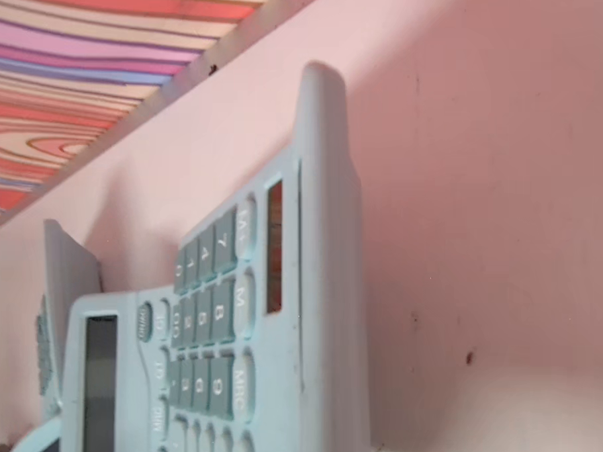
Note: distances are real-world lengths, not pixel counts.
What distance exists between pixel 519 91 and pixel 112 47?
0.905ft

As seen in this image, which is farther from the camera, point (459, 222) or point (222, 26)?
point (222, 26)

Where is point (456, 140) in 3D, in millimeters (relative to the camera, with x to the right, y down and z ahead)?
(50, -25, 143)

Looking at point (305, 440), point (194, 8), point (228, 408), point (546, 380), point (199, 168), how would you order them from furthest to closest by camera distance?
point (194, 8), point (199, 168), point (228, 408), point (546, 380), point (305, 440)

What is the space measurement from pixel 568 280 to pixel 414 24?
10.0 cm

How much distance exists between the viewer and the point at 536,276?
11.7 cm

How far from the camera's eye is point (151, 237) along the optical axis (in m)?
0.29

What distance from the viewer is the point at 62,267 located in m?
0.29

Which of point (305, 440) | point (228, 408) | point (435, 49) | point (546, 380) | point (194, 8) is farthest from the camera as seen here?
point (194, 8)

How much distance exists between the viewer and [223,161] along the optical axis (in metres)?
0.24

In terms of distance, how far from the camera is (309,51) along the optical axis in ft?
0.67

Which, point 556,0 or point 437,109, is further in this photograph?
point 437,109

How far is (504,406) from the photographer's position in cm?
11.8

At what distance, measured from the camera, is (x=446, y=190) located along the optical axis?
14.2 cm

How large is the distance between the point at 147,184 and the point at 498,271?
24.5cm

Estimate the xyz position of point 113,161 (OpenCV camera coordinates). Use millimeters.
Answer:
(-140, -43, 357)

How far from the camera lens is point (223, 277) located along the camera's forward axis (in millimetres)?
156

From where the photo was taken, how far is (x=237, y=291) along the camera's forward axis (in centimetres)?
13.7

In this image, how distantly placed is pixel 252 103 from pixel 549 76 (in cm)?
14.3

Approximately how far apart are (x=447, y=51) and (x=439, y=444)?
12.0 cm

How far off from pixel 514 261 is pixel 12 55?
13.74 inches

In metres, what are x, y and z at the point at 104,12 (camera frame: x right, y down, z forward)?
(-0.115, -0.116, 0.291)

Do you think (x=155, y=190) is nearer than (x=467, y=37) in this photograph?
No
